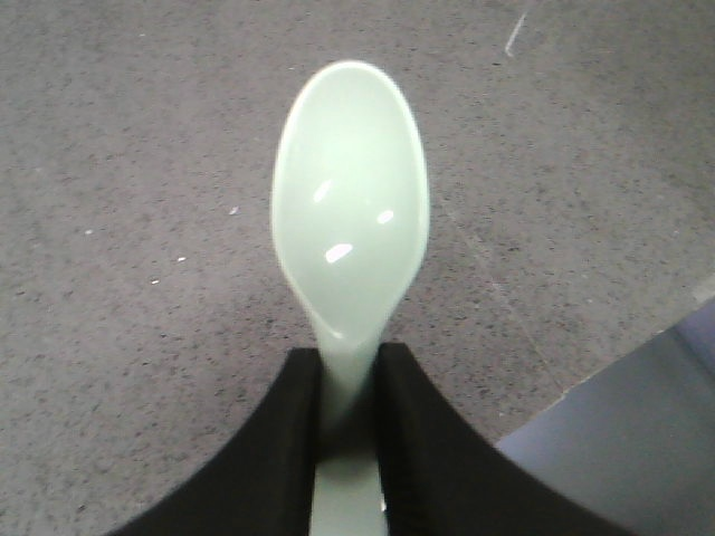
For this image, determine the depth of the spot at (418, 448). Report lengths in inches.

3.1in

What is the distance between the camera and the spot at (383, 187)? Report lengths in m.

0.113m

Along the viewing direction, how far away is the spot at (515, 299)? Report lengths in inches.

16.5in

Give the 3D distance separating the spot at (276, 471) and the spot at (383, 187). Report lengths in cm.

6.0cm

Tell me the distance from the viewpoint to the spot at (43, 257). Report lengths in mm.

400mm

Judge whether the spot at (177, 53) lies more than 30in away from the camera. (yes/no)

No

